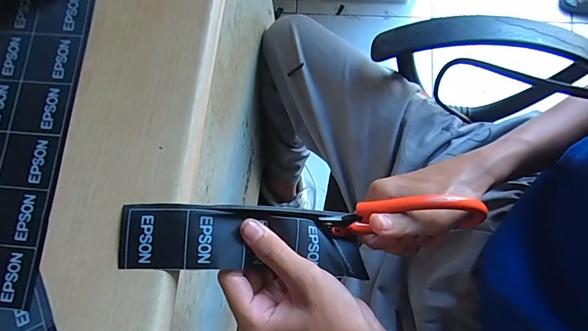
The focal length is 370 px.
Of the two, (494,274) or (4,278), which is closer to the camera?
(4,278)

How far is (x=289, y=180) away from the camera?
2.797ft

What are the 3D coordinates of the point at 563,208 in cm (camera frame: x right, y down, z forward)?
(20.7, 3.3, 28.8)

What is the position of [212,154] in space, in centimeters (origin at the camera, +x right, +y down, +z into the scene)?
(-9.2, -1.2, 42.2)

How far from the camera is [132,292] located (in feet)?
0.812

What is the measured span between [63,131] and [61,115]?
12 millimetres

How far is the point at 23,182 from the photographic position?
26.4cm

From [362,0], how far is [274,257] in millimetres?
1048

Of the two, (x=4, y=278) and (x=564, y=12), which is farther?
(x=564, y=12)

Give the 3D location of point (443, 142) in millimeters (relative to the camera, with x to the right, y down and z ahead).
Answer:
(187, -29, 468)

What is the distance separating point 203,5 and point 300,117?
1.046 feet

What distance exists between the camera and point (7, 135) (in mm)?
271

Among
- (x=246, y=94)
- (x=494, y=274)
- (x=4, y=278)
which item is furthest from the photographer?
(x=246, y=94)

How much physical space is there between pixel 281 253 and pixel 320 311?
0.144 ft

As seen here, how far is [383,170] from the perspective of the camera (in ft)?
1.660

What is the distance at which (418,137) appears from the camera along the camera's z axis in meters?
0.480

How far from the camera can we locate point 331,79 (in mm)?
539

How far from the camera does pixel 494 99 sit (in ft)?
3.452

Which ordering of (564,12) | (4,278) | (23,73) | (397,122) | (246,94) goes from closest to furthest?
(4,278)
(23,73)
(397,122)
(246,94)
(564,12)

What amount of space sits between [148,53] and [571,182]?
337 mm

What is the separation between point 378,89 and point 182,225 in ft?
1.165

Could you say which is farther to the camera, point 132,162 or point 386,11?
point 386,11

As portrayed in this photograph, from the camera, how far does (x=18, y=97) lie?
27.8 centimetres
